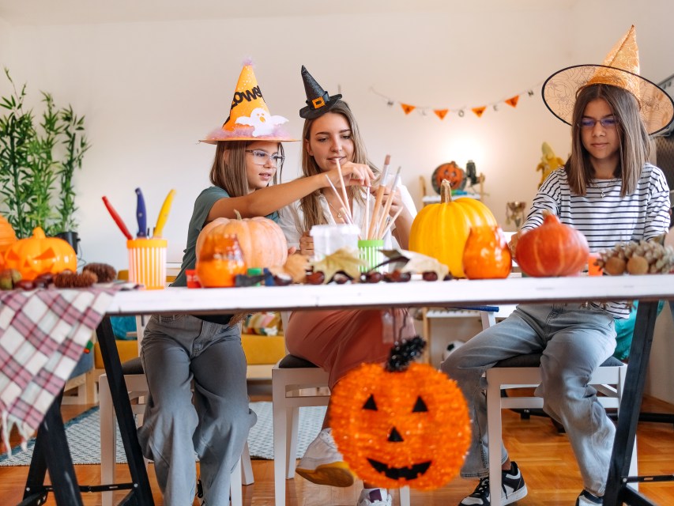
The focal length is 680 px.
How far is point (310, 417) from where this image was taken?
11.5 ft

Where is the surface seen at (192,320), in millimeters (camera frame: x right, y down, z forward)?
(-365, 171, 1701)

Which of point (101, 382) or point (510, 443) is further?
point (510, 443)

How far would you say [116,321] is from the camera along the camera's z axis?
452cm

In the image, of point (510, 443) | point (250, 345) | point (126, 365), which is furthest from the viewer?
point (250, 345)

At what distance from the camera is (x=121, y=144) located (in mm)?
5313

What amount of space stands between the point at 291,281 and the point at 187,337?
0.70m

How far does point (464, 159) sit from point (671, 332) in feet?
7.13

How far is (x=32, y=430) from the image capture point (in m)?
0.99

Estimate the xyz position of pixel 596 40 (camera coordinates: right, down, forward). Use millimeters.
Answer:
(1780, -1458, 4665)

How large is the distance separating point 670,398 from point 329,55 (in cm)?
338

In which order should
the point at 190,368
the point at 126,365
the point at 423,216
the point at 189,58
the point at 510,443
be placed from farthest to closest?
the point at 189,58
the point at 510,443
the point at 126,365
the point at 190,368
the point at 423,216

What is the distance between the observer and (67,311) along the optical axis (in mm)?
1016

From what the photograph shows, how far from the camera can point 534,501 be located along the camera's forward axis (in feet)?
6.95

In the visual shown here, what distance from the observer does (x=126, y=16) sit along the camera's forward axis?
5228mm

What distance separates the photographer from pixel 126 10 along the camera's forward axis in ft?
16.7

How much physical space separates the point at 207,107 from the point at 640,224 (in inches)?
157

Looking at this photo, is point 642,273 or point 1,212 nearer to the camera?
point 642,273

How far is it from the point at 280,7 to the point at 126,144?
1602 mm

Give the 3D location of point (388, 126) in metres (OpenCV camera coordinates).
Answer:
(0.40, -0.98, 5.25)

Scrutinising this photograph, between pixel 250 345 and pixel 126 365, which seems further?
pixel 250 345

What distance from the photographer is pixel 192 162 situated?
17.4 feet

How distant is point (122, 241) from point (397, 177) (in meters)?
4.28
